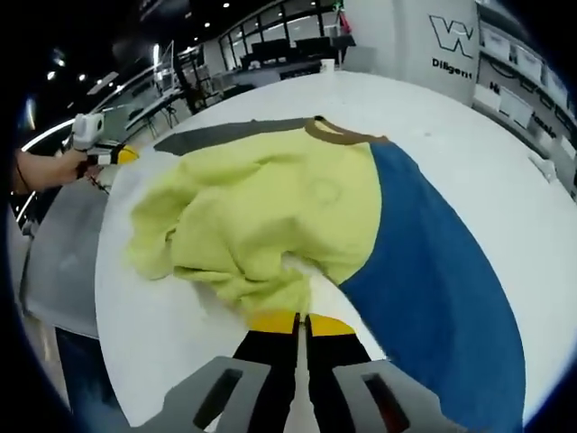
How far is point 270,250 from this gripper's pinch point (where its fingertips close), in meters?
0.049

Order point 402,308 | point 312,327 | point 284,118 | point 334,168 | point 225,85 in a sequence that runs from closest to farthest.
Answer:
point 312,327 → point 402,308 → point 334,168 → point 284,118 → point 225,85

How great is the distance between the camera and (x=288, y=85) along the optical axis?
0.592 meters

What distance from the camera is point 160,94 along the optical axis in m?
0.546

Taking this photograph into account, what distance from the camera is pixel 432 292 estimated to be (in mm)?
111

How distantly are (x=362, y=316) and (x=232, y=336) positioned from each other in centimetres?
9.5

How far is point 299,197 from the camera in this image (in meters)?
0.184

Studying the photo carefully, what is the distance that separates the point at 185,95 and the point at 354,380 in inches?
40.13

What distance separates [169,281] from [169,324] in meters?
0.044

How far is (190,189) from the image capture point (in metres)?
0.180

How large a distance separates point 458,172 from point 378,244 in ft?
0.620

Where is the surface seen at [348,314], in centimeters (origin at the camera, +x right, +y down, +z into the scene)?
(3.4, 6.1, 11.9)

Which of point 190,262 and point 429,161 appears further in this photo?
point 429,161

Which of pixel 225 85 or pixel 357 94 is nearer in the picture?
pixel 357 94

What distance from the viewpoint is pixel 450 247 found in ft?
0.425

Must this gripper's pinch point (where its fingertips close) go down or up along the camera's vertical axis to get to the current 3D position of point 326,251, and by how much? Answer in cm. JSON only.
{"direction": "up", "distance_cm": 3.7}

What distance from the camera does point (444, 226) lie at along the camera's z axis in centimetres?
14.2

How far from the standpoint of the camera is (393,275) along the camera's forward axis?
0.125 m

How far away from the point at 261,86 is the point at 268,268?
8.574 ft

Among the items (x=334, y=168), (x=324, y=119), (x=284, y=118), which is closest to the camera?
(x=334, y=168)

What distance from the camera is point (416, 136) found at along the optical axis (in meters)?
0.252

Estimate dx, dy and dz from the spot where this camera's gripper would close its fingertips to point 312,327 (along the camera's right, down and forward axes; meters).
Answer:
(-0.004, -0.004, -0.041)

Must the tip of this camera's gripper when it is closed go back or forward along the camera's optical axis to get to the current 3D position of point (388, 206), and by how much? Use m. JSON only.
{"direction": "forward", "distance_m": 0.035}

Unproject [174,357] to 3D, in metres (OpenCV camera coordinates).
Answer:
(-0.104, 0.111, 0.106)

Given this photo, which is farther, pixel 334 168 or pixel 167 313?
pixel 334 168

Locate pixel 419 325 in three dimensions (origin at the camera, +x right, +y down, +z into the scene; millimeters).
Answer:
(84, 69, 100)

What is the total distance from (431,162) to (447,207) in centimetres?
8.9
